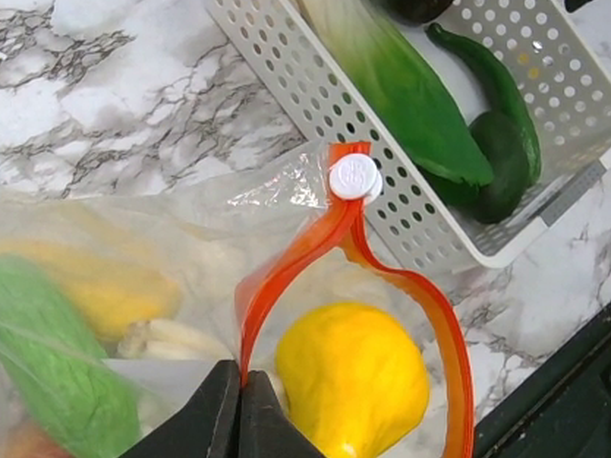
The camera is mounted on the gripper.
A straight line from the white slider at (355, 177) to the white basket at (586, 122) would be 361 millimeters long.
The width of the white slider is 16 millimeters.
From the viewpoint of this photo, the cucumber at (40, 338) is 264 millimeters away.
